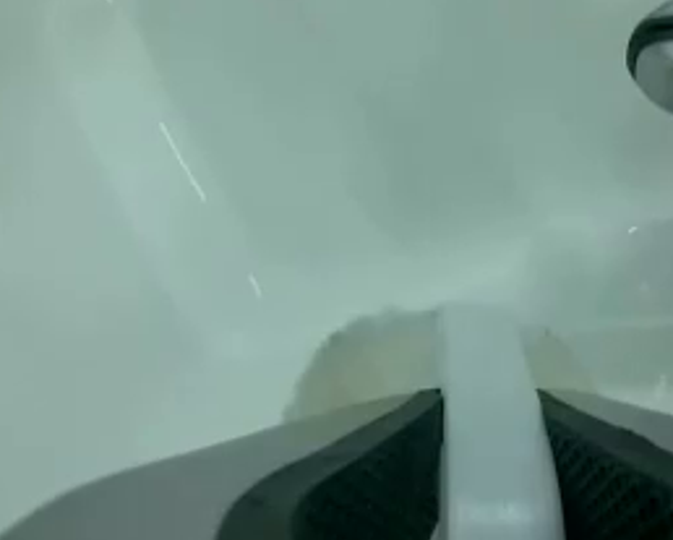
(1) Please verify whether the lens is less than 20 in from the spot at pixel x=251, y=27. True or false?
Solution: true
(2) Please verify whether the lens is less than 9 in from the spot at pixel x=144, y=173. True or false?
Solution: false
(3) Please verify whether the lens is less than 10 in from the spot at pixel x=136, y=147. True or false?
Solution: false
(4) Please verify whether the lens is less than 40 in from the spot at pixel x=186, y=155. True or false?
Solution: true
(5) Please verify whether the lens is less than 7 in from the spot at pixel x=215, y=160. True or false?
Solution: false
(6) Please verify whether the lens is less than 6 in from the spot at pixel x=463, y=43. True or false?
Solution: false
